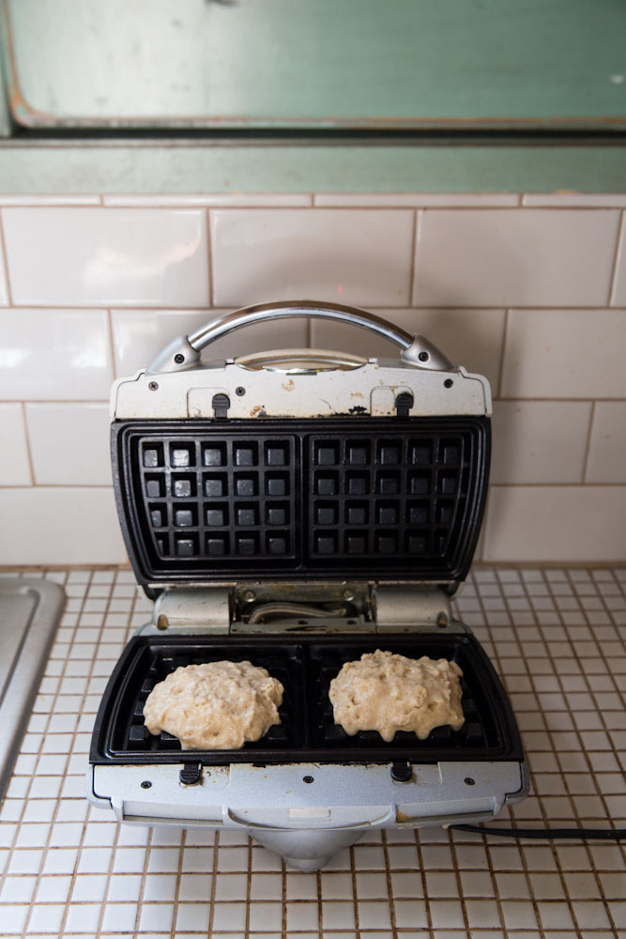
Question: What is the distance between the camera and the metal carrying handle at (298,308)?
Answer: approx. 78.0 cm

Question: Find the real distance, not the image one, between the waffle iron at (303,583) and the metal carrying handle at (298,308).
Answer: approx. 19.0 cm

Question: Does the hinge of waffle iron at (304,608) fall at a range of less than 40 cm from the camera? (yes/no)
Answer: no

